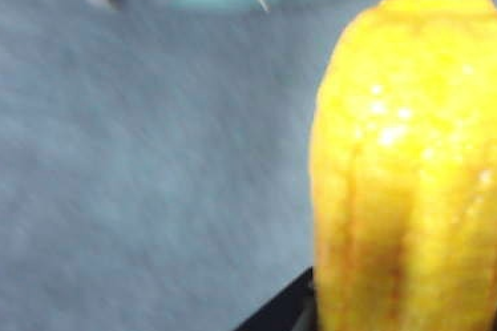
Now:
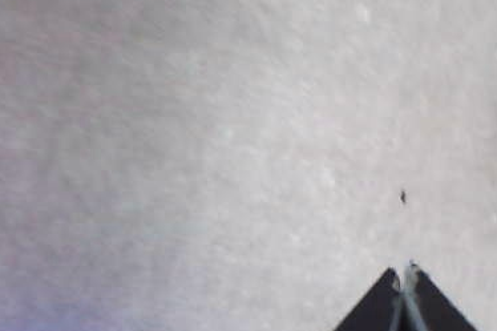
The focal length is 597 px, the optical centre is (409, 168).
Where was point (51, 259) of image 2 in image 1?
[190, 305]
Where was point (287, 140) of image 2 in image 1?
hidden
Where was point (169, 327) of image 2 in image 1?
out of view
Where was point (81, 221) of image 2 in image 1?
[220, 269]
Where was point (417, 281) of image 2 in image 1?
on the gripper
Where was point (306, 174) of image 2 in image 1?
hidden
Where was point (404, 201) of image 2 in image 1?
out of view
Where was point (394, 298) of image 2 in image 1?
on the gripper
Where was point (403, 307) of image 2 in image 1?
on the gripper
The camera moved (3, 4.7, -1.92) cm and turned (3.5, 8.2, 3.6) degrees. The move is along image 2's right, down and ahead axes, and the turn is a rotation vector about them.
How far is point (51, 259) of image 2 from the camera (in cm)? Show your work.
In image 1: (190, 305)
Lens distortion: small
Without the rotation = (190, 305) rotated by (-3.5, -8.2, -3.6) degrees = (93, 372)
Disparity in y = 372 - 259 = 113 px
Pixels from centre = 372 - 168 = 204 px
Depth = (focal length · move down - pixels from centre · move ahead) / disparity = (597 · 4.7 - 204 · (-1.92)) / 113 = (2805.9 - (-391.68)) / 113 = 3197.58 / 113 = 28.3 cm
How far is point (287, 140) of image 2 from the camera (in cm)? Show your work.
In image 1: hidden, so can't triangulate
Estimated depth ≈ 29.8 cm
